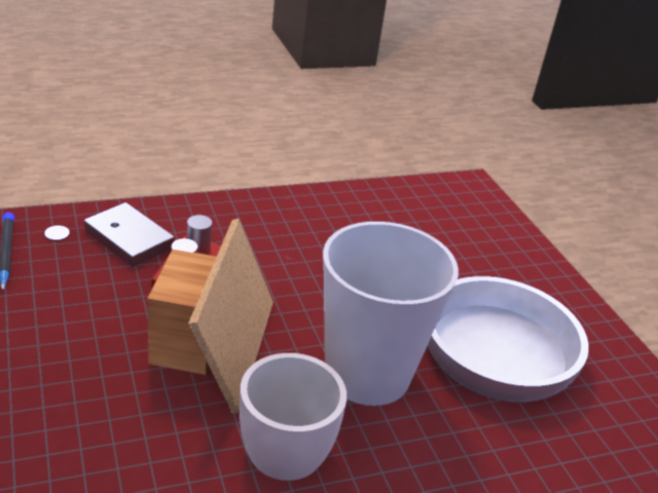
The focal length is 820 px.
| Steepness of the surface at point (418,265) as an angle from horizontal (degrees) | 82 |
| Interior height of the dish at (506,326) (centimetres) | 2.1 |
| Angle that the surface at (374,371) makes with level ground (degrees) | 83 |
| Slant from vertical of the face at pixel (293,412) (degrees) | 16 |
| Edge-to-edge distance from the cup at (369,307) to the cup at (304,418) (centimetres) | 2.4 |
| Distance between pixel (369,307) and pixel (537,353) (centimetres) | 18.3 |
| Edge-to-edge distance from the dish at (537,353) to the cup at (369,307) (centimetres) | 1.4 |
